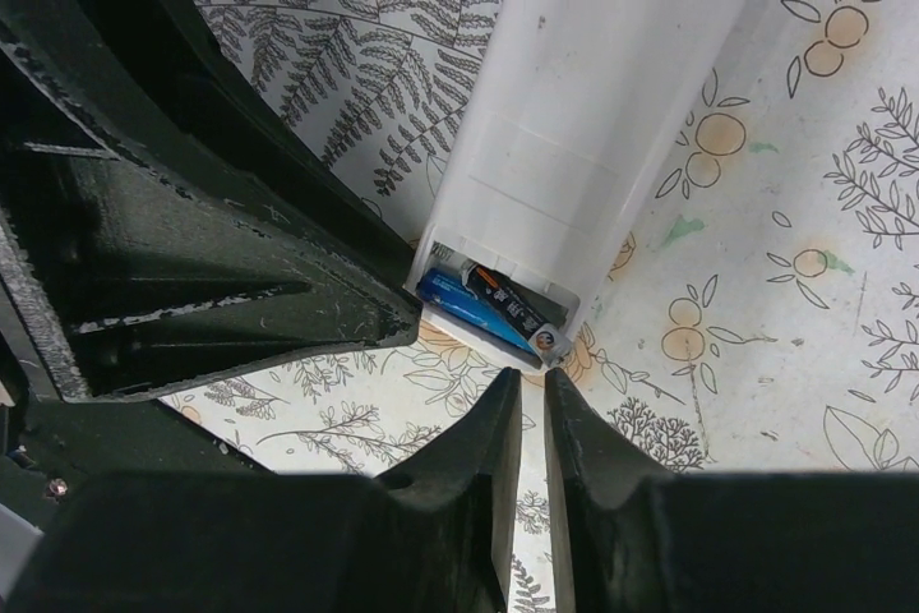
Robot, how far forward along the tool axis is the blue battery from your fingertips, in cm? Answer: Still 3 centimeters.
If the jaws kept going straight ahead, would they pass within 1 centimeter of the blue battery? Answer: No
